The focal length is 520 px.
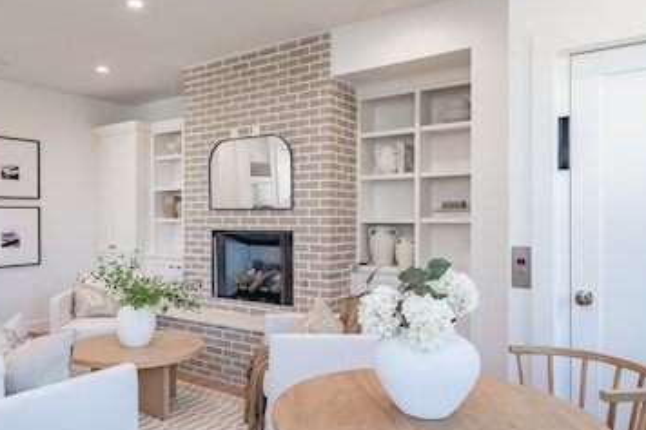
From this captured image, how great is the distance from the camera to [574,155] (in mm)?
2507

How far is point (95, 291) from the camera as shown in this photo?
163 inches

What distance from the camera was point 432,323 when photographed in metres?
1.37

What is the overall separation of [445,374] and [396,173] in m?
2.82

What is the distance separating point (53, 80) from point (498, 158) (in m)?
4.21

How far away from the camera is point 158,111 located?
5.91 meters

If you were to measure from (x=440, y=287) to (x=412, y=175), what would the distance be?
102 inches

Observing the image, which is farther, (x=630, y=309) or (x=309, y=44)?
(x=309, y=44)

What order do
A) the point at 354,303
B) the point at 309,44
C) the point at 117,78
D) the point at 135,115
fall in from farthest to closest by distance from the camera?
the point at 135,115, the point at 117,78, the point at 309,44, the point at 354,303

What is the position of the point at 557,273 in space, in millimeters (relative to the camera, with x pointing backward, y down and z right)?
(-2514, 266, 1050)

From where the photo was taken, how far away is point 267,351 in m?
3.14

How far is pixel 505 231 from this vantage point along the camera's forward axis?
328cm

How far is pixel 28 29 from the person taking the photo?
3596 mm

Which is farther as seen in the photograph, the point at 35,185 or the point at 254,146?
the point at 35,185

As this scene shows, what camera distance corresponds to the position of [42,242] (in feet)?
17.0

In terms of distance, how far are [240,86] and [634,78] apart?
2.86 m

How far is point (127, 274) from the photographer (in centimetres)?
327

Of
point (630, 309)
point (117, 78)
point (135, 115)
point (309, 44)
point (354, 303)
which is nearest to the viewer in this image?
point (630, 309)

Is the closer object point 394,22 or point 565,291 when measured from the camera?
point 565,291

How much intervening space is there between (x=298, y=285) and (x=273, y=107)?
4.70ft

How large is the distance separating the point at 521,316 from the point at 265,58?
2777 millimetres

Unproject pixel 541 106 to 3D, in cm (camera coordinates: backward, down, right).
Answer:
(-253, -50, 98)

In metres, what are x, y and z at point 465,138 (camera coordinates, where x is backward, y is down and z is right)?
(-4.03, -0.56, 1.03)
